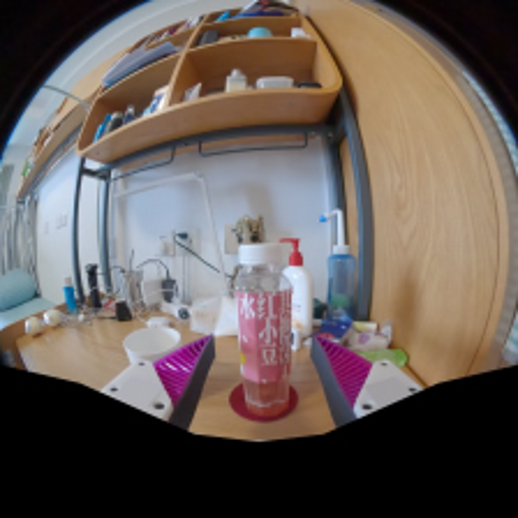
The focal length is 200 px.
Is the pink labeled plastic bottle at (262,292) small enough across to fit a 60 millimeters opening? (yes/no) yes
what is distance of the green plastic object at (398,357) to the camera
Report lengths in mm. In this image, the depth of the green plastic object at (398,357) is roughly 231 millimeters.
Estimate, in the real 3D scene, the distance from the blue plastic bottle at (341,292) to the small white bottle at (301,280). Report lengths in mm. Taking depth into account, the blue plastic bottle at (341,292) and the small white bottle at (301,280) are 132 millimeters apart.
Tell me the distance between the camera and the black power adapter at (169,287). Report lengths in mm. By my estimate, the black power adapter at (169,287) is 529 millimeters from the camera.
